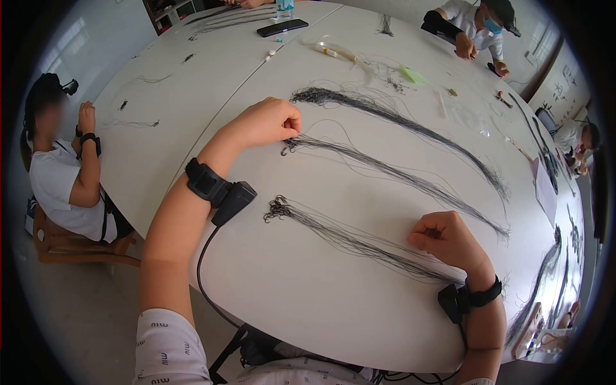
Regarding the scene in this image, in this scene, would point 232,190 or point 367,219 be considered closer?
point 232,190

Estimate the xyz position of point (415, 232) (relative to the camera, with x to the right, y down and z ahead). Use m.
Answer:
(0.150, 0.054, 0.242)

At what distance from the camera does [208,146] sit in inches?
8.37

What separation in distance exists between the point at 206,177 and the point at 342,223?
19.0 centimetres

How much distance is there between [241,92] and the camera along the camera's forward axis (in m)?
0.366

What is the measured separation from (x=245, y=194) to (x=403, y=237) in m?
0.231

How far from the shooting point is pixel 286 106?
0.833 feet

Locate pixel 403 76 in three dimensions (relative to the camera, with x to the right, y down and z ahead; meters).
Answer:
(0.236, -0.289, 0.376)

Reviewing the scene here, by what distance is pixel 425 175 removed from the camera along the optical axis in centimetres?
29.1

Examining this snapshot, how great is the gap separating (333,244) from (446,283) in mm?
201

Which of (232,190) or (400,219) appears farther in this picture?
(400,219)

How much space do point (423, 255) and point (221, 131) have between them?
0.331 meters

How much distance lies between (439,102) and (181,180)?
0.528 m

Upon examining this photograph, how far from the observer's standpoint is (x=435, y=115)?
33.2cm

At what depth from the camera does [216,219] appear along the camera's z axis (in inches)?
9.56

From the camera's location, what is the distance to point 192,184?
204 mm

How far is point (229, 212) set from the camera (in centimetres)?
24.5

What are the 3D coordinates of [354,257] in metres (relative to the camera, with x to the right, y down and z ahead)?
(0.065, 0.087, 0.254)

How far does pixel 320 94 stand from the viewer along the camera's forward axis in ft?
1.149

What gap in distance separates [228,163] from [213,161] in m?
0.019

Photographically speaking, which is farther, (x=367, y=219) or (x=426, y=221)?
(x=367, y=219)
